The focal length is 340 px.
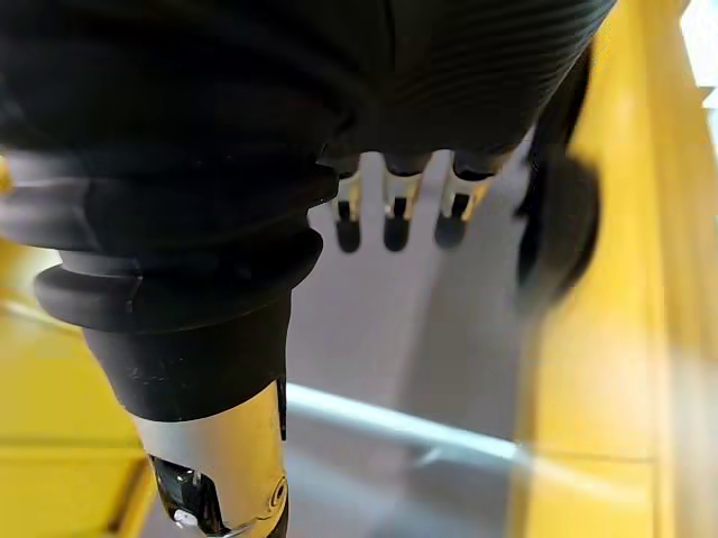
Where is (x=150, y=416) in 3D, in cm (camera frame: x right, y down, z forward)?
(-4.4, 3.0, 7.5)

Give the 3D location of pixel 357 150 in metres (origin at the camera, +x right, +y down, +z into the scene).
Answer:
(0.002, -0.033, 0.085)

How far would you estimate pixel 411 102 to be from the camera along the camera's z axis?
0.231 feet

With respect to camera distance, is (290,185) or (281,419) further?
(281,419)

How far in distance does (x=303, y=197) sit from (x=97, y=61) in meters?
0.034

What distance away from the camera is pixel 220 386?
0.075 m

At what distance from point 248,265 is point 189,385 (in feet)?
0.100

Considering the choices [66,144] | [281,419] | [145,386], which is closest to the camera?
[66,144]

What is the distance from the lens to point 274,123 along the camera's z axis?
0.055 meters

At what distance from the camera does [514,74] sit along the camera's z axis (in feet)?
0.225

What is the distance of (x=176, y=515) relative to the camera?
0.292 feet

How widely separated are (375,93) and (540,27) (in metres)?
0.031

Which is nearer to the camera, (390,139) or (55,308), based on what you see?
(55,308)

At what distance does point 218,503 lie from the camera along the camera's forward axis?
90mm

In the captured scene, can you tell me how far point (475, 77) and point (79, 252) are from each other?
0.079 m

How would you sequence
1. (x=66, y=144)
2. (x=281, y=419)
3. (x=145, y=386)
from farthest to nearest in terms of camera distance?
(x=281, y=419), (x=145, y=386), (x=66, y=144)

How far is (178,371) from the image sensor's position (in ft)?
0.226

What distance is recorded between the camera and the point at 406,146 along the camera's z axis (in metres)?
0.085

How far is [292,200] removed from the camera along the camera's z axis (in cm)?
6.2

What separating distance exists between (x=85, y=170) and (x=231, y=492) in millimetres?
83

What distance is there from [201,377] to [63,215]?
3.8 centimetres

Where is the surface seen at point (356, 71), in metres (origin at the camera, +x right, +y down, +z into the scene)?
(0.001, -0.037, 0.060)

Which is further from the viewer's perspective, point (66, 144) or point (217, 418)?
point (217, 418)
